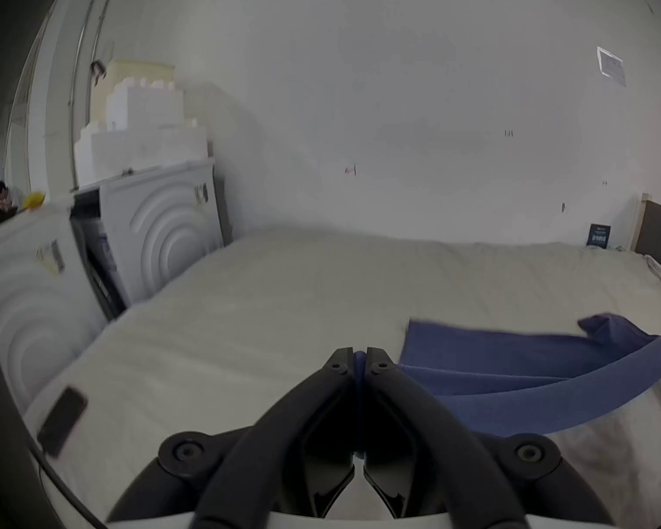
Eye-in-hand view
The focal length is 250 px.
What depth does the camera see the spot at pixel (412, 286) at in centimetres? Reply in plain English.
I'd say 61.4 cm.
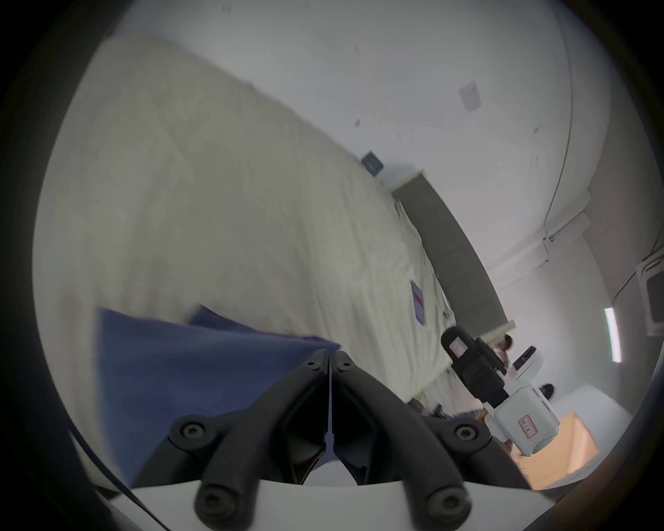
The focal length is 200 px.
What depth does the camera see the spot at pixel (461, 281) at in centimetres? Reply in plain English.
I'd say 91.4 cm.
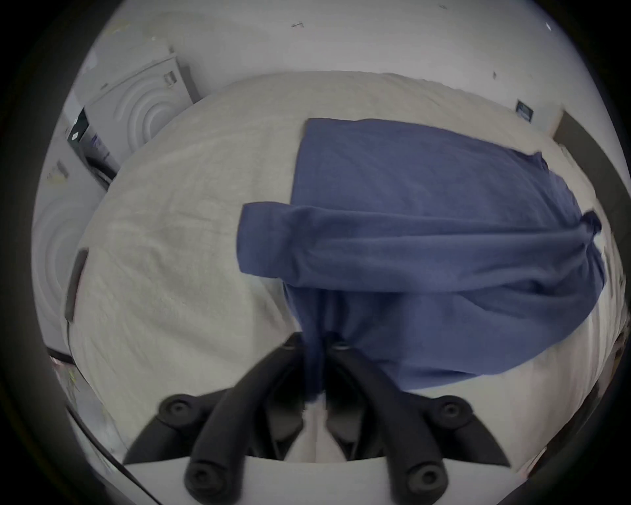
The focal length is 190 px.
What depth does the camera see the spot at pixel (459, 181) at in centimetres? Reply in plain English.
I'd say 15.1 cm.
